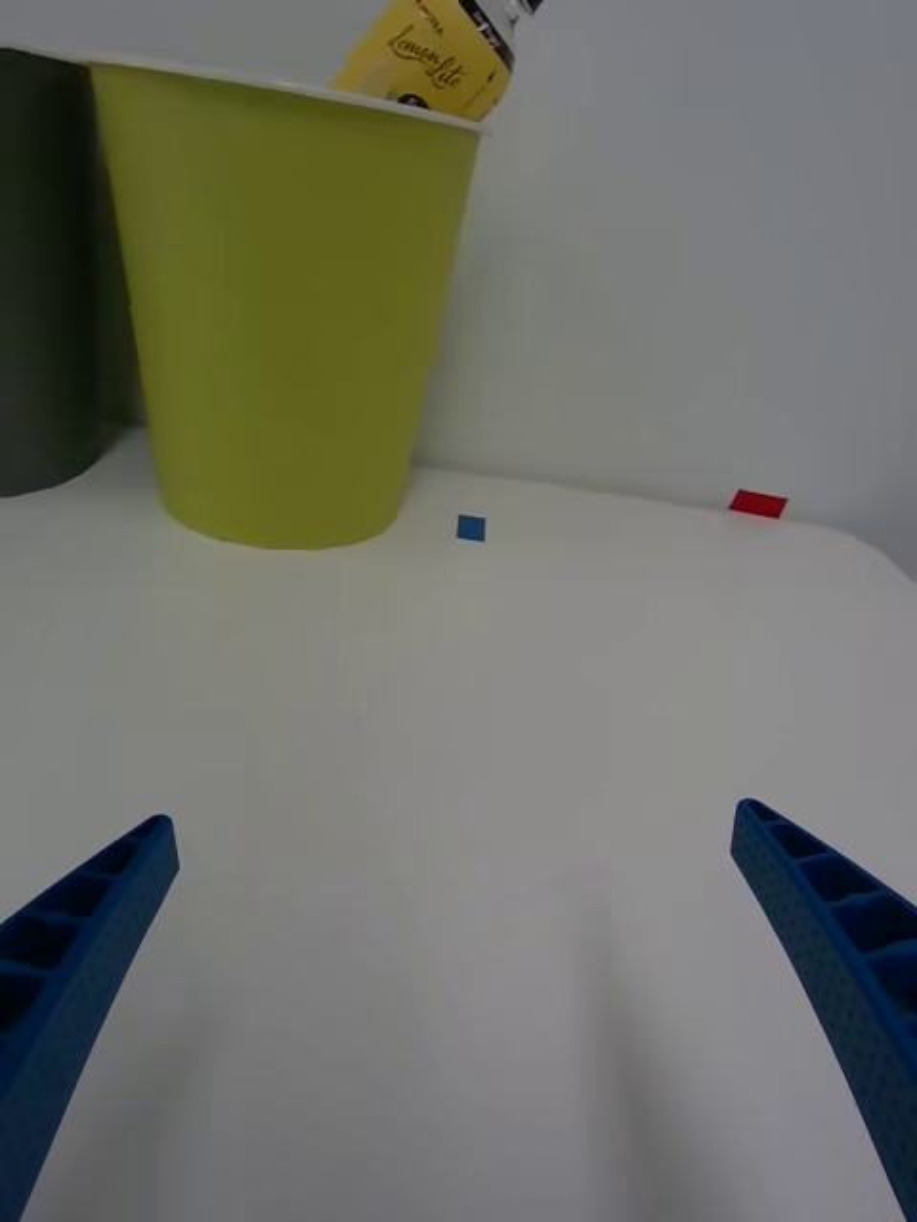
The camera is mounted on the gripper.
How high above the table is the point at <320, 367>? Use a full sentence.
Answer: Measured up from the table, the point at <320, 367> is at 111 millimetres.
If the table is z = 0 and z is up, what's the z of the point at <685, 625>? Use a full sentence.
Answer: Measured up from the table, the point at <685, 625> is at 0 millimetres.
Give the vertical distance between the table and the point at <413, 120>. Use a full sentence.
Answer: Measured up from the table, the point at <413, 120> is at 226 millimetres.
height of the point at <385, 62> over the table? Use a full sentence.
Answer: Measured up from the table, the point at <385, 62> is at 247 millimetres.
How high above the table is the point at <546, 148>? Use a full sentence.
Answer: Measured up from the table, the point at <546, 148> is at 229 millimetres.
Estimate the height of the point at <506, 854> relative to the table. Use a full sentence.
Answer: The point at <506, 854> is 0 millimetres above the table.
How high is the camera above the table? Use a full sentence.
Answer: The lens's height over the table is 213 millimetres.
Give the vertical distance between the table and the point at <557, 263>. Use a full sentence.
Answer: Relative to the table, the height of the point at <557, 263> is 163 millimetres.
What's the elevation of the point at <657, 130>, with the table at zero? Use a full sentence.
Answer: Measured up from the table, the point at <657, 130> is at 250 millimetres.
